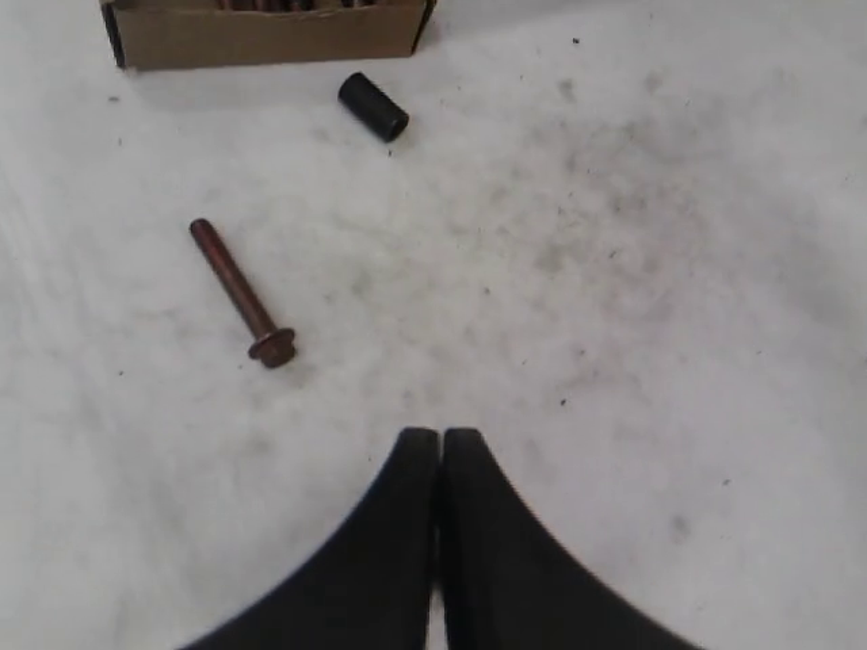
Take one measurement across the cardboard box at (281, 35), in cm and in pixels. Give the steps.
Real span ≈ 14.9 cm
Edge pixels: (109, 35), (419, 35)
Span in pixels = 419 − 109 = 310 px
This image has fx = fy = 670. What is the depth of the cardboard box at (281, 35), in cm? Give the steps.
Depth = focal length × real span ÷ span in pixels = 670 × 14.9 ÷ 310 = 32.2 cm
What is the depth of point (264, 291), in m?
0.290
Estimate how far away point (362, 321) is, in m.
0.295
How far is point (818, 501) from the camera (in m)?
0.312
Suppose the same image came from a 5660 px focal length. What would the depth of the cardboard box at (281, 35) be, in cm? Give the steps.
Depth = focal length × real span ÷ span in pixels = 5660 × 14.9 ÷ 310 = 272.0 cm
